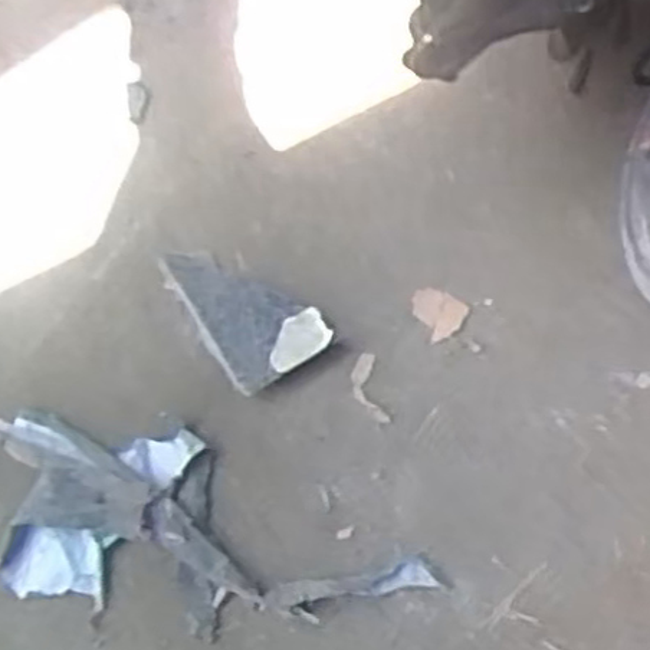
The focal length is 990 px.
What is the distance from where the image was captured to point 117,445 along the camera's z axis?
51.0 centimetres

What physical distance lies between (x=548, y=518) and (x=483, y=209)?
0.578 ft

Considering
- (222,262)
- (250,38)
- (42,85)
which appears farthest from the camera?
(42,85)

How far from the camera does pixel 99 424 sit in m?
0.51

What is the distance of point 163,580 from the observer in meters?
0.49

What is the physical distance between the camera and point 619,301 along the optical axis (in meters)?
0.55

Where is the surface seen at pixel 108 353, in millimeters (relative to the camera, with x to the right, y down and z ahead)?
(-115, 15, 525)

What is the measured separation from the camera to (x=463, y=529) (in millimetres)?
499

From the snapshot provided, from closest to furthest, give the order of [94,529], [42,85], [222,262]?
[94,529] < [222,262] < [42,85]

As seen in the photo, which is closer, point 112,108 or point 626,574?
point 626,574

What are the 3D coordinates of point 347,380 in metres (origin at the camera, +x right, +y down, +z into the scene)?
(0.012, 0.029, 0.526)

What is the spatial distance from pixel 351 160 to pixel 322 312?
102mm

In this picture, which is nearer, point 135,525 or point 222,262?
point 135,525

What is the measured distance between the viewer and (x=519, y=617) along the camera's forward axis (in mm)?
482

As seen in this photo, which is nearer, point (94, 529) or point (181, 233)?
point (94, 529)

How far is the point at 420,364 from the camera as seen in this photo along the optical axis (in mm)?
529

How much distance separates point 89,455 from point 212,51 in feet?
0.85

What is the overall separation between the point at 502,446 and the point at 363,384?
79 millimetres

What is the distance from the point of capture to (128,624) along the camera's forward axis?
0.49 metres

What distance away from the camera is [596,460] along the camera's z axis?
1.669ft

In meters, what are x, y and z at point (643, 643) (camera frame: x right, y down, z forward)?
(0.154, 0.154, 0.477)

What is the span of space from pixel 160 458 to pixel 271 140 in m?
0.20

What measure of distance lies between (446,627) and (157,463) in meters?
0.17
